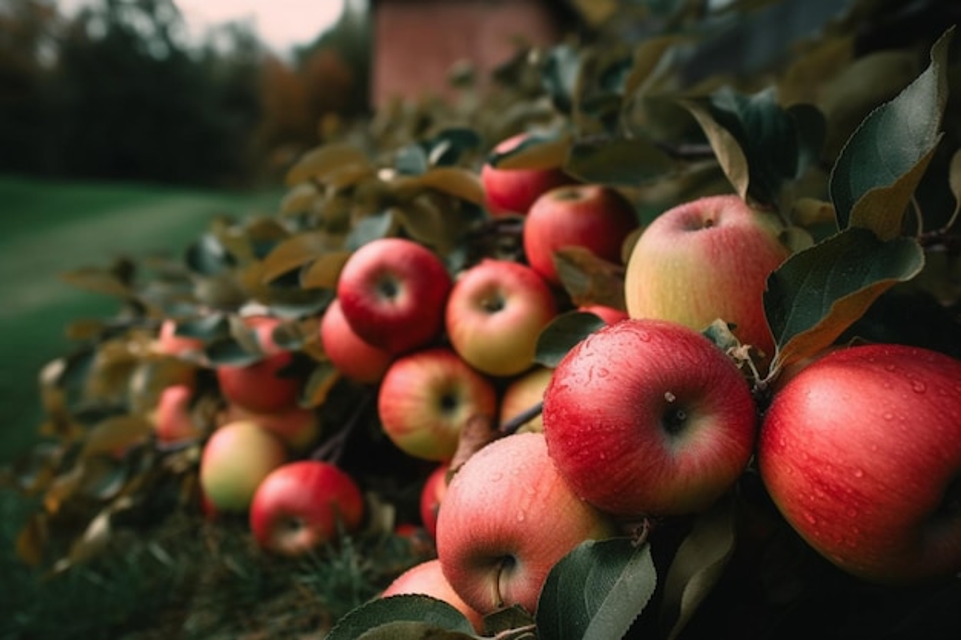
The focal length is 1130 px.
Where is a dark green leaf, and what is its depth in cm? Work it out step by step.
Position in the image: (891, 152)
Edge pixels: (851, 226), (952, 28)
Apparent size = sqrt((952 - 851)**2 + (226 - 28)**2) = 222 px
Physical size ~ 8.3 cm
Depth = focal length * physical size / apparent size = 1130 * 8.3 / 222 = 42.2 cm
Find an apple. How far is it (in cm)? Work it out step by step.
Position in the image: (650, 419)
Edge pixels: (544, 395), (754, 444)
Apparent size = sqrt((754 - 544)**2 + (444 - 395)**2) = 216 px
Physical size ~ 7.8 cm
Depth = focal length * physical size / apparent size = 1130 * 7.8 / 216 = 40.8 cm
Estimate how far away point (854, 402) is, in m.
0.386
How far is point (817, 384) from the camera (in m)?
0.399
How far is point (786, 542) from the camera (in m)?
0.446
